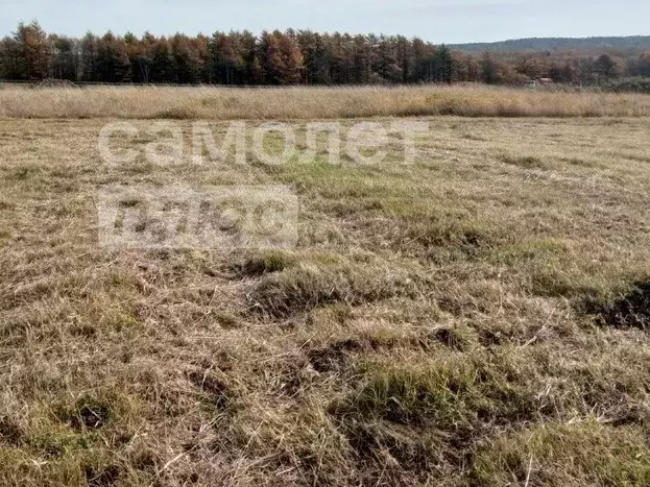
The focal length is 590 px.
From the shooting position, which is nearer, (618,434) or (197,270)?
(618,434)

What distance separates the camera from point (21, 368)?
2.87m

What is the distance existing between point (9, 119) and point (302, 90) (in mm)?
14906

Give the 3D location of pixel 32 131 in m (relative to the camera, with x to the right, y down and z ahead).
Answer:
(-7.36, -2.79, 13.99)

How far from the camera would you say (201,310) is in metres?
3.76

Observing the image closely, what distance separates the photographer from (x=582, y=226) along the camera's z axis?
5.65m

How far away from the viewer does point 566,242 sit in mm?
5008

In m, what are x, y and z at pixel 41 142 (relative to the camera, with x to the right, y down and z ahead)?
(-6.09, -2.16, 11.97)

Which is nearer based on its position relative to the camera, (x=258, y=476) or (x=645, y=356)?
(x=258, y=476)

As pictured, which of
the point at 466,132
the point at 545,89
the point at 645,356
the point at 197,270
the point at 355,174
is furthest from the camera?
the point at 545,89

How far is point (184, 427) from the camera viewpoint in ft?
8.39

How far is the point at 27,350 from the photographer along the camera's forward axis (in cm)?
307

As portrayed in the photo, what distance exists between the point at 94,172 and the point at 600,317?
23.3 feet

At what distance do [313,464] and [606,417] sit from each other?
4.09 feet

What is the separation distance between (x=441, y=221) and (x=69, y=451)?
4.03 metres

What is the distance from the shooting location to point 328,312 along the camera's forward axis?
3.67 m

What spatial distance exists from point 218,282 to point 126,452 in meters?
2.05

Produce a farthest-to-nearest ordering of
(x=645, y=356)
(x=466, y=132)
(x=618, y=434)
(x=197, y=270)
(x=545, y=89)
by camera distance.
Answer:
(x=545, y=89)
(x=466, y=132)
(x=197, y=270)
(x=645, y=356)
(x=618, y=434)

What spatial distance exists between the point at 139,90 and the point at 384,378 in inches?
939

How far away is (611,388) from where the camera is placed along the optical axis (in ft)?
9.56

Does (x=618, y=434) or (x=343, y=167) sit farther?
(x=343, y=167)

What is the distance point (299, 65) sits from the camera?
57493mm

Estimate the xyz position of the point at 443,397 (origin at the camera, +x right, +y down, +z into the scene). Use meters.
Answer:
(0.51, 0.68, 2.80)
